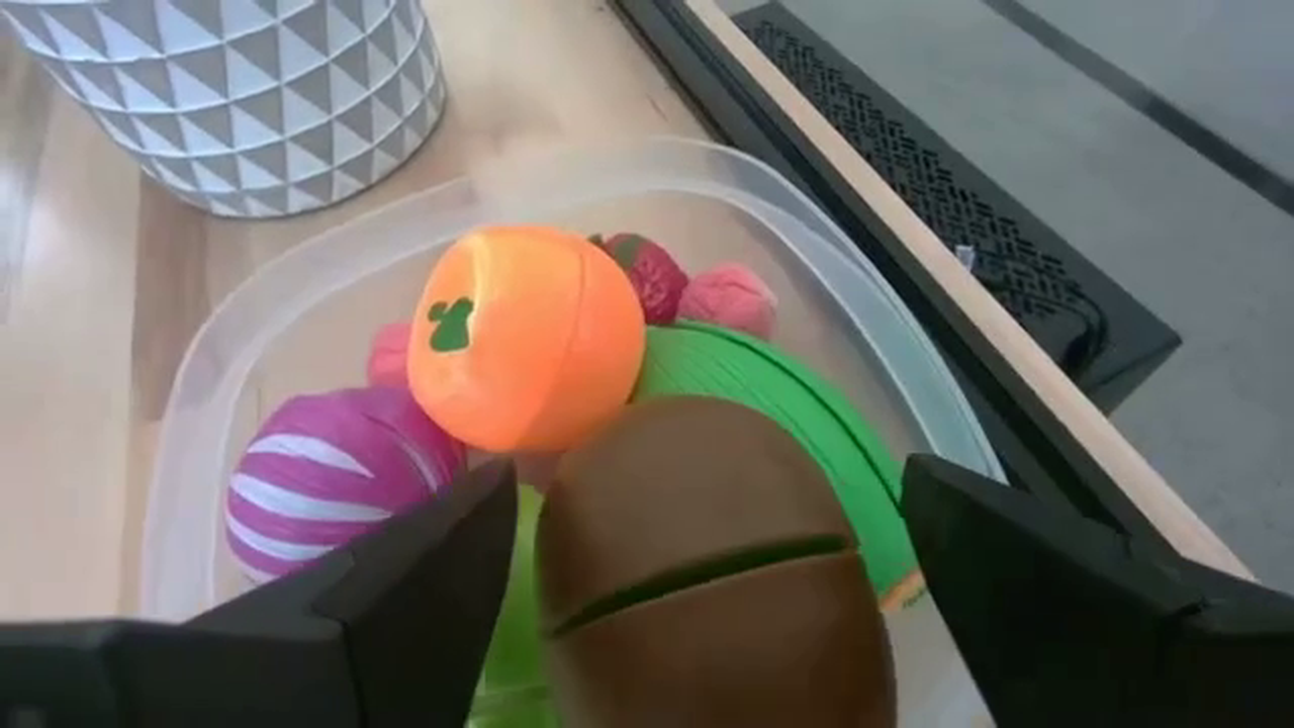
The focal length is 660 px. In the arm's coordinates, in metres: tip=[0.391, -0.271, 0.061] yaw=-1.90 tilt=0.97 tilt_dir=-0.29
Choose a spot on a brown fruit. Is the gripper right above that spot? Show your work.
Brown fruit: pixel (712, 615)
Going straight down, the gripper lands at: (713, 481)
Offset right in the picture ≈ -0.002 m
Offset up in the picture ≈ -0.025 m
Picture right, in the arm's axes = (cos(yaw), sin(yaw)) = (cos(-1.90), sin(-1.90)) = (-0.323, -0.946)
Picture up, in the arm's axes = (-sin(yaw), cos(yaw)) = (0.946, -0.323)
Move = offset right * picture right + offset up * picture up = -0.002 * (-0.323, -0.946) + (-0.025) * (0.946, -0.323) = (-0.023, 0.010) m
Target = tip + move = (0.391, -0.271) + (-0.023, 0.010) = (0.368, -0.261) m
Length of the move = sqrt((-0.023)^2 + 0.010^2) = 0.025 m
Lined up (within 0.02 m)? 0.025 >= 0.02, so no
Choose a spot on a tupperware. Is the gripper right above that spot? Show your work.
Tupperware: pixel (680, 191)
Going straight down, the gripper lands at: (713, 481)
Offset right in the picture ≈ -0.003 m
Offset up in the picture ≈ 0.150 m
Picture right, in the arm's axes = (cos(yaw), sin(yaw)) = (cos(-1.90), sin(-1.90)) = (-0.323, -0.946)
Picture up, in the arm's axes = (-sin(yaw), cos(yaw)) = (0.946, -0.323)
Move = offset right * picture right + offset up * picture up = -0.003 * (-0.323, -0.946) + 0.150 * (0.946, -0.323) = (0.143, -0.046) m
Target = tip + move = (0.391, -0.271) + (0.143, -0.046) = (0.534, -0.317) m
Length of the move = sqrt(0.143^2 + (-0.046)^2) = 0.150 m
Lined up (within 0.02 m)? 0.150 >= 0.02, so no
